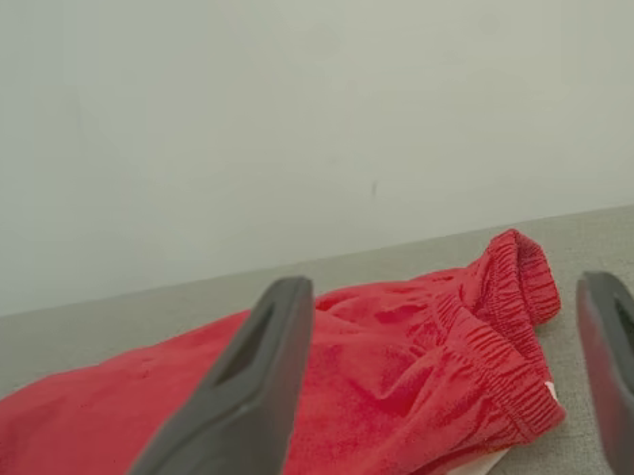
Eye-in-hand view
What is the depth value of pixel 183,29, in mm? 672 mm
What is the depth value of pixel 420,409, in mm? 244 mm
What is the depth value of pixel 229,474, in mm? 82 mm
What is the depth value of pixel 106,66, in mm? 708 mm
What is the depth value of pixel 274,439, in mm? 91 mm
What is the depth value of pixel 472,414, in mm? 239 mm
